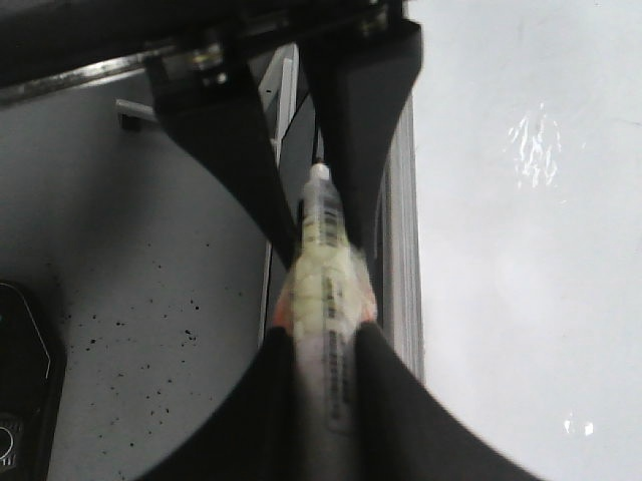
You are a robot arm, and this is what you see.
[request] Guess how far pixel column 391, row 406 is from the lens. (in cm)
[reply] About 8.0cm from the camera.
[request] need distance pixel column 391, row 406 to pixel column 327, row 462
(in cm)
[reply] Approximately 1.5cm.
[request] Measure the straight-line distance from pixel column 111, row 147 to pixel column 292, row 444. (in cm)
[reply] Somewhere around 112.7cm.
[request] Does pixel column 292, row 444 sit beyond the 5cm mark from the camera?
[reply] Yes.
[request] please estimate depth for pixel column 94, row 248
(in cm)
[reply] Maybe 100.3cm.
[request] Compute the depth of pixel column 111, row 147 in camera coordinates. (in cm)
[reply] It's about 109.0cm away.
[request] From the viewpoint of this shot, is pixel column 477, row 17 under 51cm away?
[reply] Yes.
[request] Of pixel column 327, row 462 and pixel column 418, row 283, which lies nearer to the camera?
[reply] Pixel column 327, row 462 is in front.
